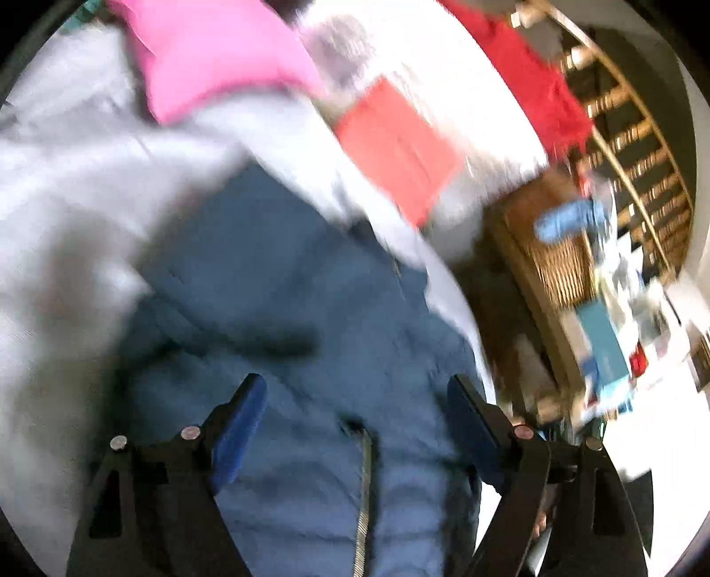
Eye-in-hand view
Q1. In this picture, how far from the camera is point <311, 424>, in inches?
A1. 8.4

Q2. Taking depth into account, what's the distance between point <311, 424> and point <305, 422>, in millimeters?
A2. 6

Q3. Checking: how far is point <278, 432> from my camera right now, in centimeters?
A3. 18.7

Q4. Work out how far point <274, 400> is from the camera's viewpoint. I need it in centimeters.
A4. 20.0

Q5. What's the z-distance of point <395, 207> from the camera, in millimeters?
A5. 726

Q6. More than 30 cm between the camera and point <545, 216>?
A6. yes

